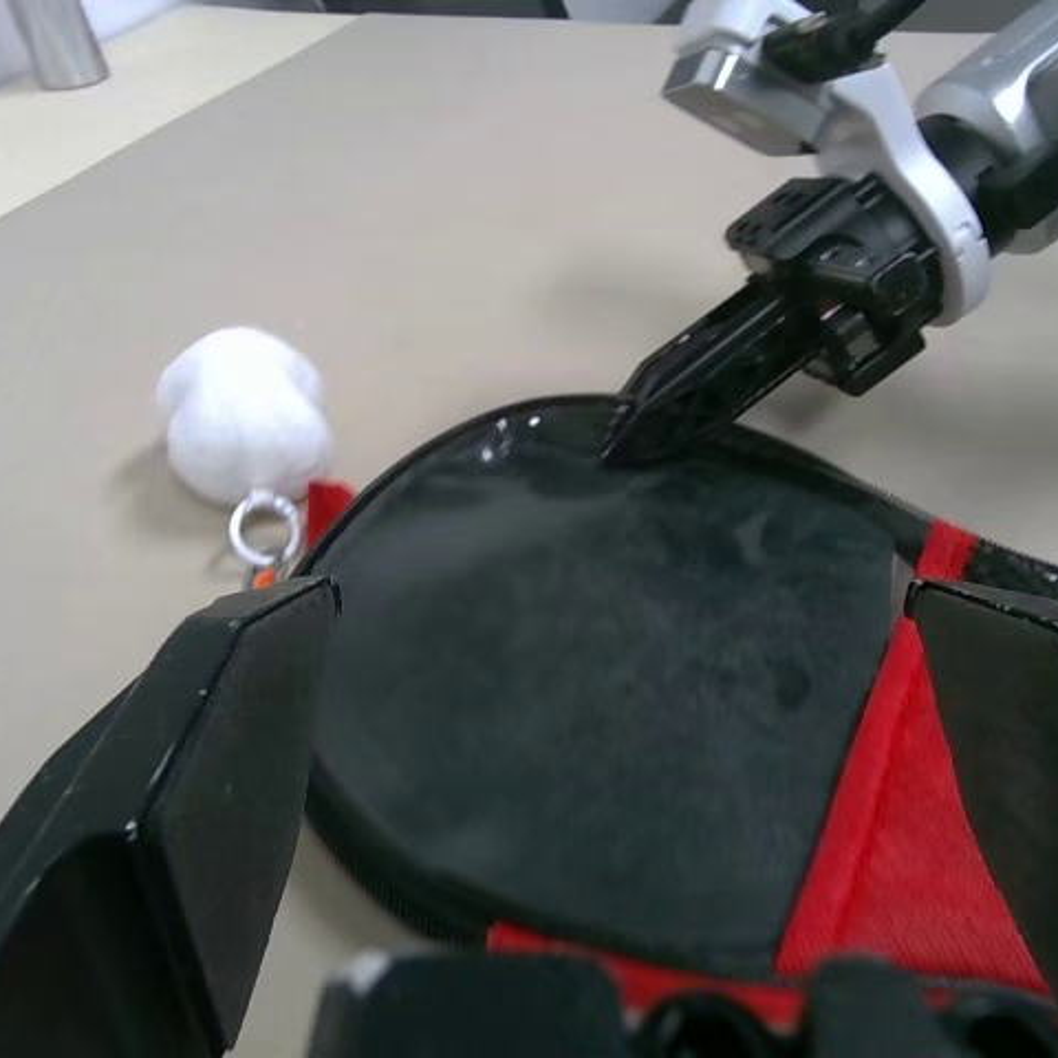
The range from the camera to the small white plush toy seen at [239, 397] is 26.6 cm.
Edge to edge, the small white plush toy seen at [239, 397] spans 4.7 cm.
